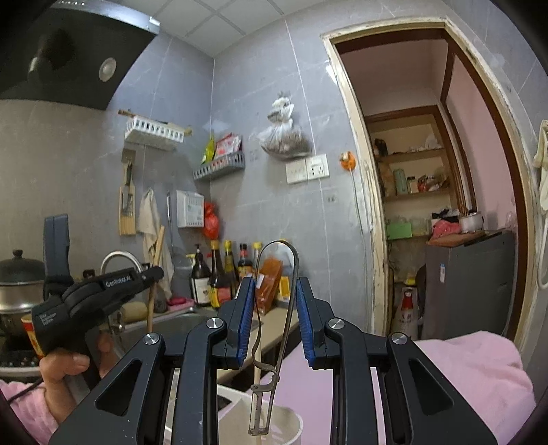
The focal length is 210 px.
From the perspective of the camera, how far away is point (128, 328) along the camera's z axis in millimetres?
506

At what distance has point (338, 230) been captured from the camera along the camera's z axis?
71.4 centimetres

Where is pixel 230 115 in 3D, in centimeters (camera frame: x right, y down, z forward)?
(-22.2, -60.8, 99.8)

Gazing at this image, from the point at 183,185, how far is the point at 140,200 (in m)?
0.242

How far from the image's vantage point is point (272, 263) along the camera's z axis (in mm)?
745

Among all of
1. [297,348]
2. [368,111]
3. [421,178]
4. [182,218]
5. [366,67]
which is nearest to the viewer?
[297,348]

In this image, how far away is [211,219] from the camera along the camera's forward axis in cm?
94.5

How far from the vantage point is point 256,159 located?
900mm

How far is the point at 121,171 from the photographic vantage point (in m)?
0.653

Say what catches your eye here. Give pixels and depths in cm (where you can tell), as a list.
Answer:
- doorway (428, 171): 152.4 cm
- white utensil holder (295, 419)
- pink cloth (473, 370)
- chopstick (157, 253)
- metal wire-handled peeler (294, 274)
- pale stick (258, 359)

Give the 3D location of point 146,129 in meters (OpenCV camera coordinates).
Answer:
(-0.477, -0.378, 0.636)

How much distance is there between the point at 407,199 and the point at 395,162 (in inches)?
14.83

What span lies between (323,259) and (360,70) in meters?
1.727

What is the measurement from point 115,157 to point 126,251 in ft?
1.224

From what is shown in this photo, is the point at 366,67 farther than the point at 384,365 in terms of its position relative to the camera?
Yes

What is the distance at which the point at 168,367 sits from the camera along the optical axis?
0.065m

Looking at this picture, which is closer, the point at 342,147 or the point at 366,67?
the point at 342,147

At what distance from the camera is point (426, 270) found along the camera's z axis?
1.157 metres
